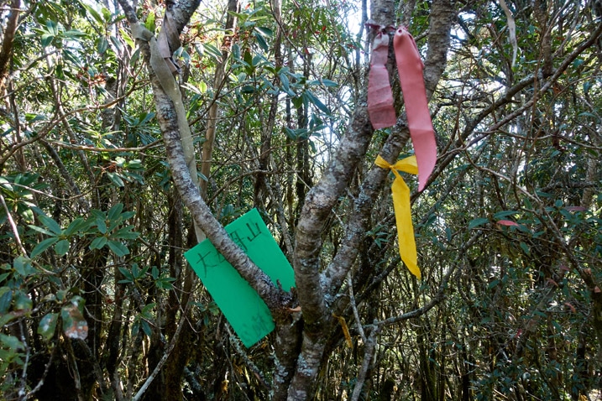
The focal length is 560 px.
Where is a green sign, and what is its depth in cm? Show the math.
Position in the image: (234, 284)
Endpoints: (239, 217), (248, 346)
Apparent size = √((248 − 239)² + (346 − 217)²) = 129 px
Actual size ≈ 27.1 cm
Distance = focal length × actual size / apparent size = 560 × 27.1 / 129 = 117.6 cm
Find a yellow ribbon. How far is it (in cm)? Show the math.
Position in the image: (403, 210)
Endpoints: (397, 162), (418, 278)
Apparent size = √((418 − 397)² + (278 − 162)²) = 118 px
Actual size ≈ 21.4 cm
Distance = focal length × actual size / apparent size = 560 × 21.4 / 118 = 101.6 cm
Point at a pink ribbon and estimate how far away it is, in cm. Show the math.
Position in the image: (410, 97)
Endpoints: (381, 27), (423, 188)
Apparent size = √((423 − 381)² + (188 − 27)²) = 166 px
Actual size ≈ 28.5 cm
Distance = focal length × actual size / apparent size = 560 × 28.5 / 166 = 96.1 cm
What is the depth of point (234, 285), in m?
1.18
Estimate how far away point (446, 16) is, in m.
1.06
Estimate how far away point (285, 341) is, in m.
1.18
